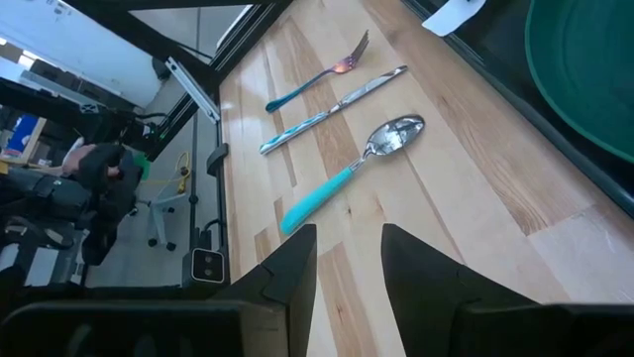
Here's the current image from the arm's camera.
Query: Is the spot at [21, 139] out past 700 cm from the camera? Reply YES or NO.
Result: NO
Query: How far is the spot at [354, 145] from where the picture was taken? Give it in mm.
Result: approx. 347 mm
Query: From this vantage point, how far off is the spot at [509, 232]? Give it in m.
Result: approx. 0.219 m
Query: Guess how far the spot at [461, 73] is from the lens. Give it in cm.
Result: approx. 28.9 cm
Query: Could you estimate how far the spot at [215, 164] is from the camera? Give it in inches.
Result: approx. 21.3 in
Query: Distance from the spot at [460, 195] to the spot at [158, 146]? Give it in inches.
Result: approx. 28.3 in
